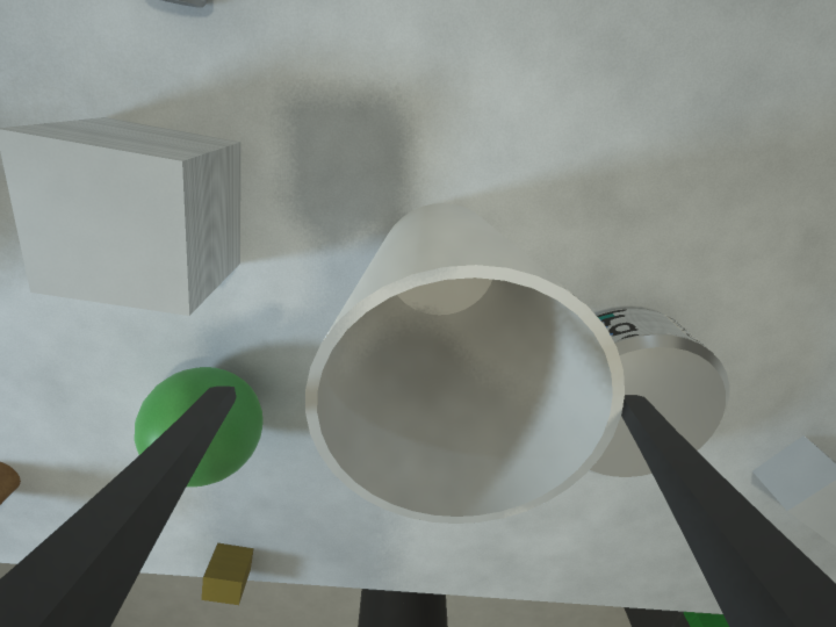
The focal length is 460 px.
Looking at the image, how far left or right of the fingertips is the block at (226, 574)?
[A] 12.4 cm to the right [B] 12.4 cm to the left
[B] 12.4 cm to the left

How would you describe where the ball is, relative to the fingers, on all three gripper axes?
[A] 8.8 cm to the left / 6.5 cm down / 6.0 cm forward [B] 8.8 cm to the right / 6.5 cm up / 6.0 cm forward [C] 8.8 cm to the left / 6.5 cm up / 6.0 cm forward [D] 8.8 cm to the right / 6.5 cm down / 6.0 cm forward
[A] 8.8 cm to the left / 6.5 cm down / 6.0 cm forward

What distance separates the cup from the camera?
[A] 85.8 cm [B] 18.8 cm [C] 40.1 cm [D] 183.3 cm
[B] 18.8 cm

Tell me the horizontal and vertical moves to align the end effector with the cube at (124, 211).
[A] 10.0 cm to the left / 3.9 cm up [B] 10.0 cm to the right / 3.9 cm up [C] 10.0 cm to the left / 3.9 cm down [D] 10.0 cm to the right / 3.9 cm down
[A] 10.0 cm to the left / 3.9 cm up

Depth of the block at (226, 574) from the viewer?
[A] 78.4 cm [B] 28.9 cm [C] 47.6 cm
[B] 28.9 cm

